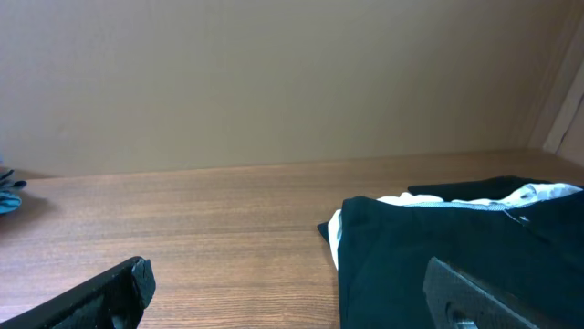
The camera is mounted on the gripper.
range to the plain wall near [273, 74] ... 21.4 inches
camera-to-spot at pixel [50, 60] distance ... 20.7 inches
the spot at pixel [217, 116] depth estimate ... 22.8 inches
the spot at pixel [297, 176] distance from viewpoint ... 22.4 inches
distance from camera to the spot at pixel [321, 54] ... 20.8 inches
